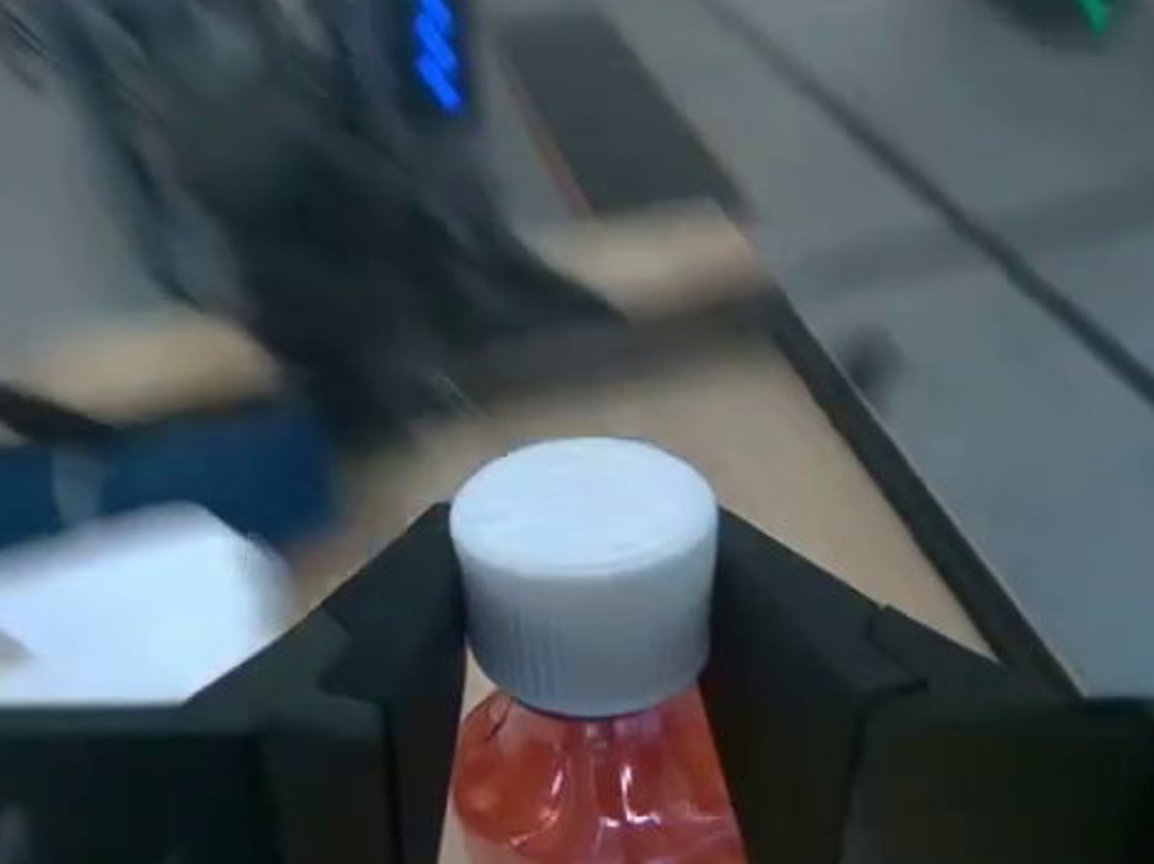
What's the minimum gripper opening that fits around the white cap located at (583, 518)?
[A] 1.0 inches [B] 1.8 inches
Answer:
[A] 1.0 inches
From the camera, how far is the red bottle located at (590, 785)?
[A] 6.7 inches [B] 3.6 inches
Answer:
[B] 3.6 inches
